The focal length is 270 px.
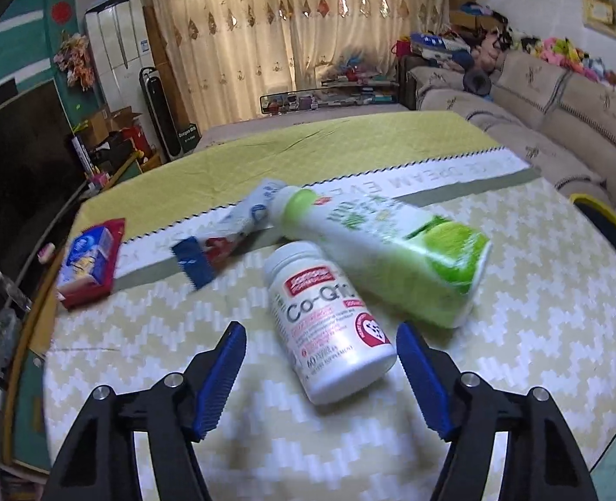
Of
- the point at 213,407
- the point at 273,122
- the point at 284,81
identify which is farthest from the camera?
the point at 284,81

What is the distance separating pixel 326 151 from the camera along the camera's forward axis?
28.6 centimetres

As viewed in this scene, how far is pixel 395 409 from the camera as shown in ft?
0.378

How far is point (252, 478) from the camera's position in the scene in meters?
0.098

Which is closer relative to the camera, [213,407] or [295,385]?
[213,407]

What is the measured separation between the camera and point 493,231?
187 mm

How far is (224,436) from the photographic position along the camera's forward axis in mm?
115

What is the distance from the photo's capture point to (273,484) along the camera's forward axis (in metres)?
0.095

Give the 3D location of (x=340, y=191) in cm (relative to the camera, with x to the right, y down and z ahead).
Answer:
(3.0, -5.5, 24.1)

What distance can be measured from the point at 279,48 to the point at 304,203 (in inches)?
106.72

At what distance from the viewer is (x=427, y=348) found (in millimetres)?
85

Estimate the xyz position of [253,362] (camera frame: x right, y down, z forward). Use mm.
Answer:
(-33, 66, 146)

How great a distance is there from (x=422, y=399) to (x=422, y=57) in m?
2.444

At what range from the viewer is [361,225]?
0.145 metres

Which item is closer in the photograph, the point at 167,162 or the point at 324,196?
the point at 324,196

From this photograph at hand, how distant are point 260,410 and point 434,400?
0.098 m

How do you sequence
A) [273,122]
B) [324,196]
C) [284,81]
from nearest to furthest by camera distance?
[324,196] → [273,122] → [284,81]

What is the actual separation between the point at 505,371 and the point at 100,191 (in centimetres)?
184.1

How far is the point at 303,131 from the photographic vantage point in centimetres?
30.4

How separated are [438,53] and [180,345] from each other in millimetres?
2429

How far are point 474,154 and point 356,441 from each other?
1.078 feet

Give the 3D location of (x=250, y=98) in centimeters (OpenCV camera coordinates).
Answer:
(-58.3, -152.5, 232.8)

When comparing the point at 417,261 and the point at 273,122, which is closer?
the point at 417,261
